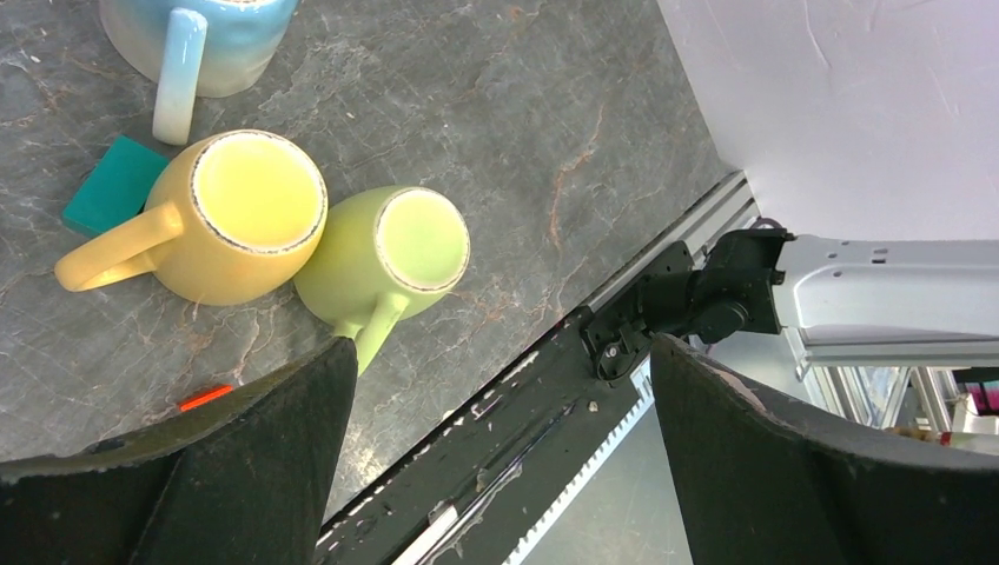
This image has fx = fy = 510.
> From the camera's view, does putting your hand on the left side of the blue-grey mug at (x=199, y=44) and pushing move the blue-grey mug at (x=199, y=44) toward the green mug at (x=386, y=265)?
yes
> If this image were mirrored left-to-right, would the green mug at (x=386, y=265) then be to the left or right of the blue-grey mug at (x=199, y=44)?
left
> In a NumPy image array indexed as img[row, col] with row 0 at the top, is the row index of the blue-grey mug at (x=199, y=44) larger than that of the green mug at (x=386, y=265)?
no
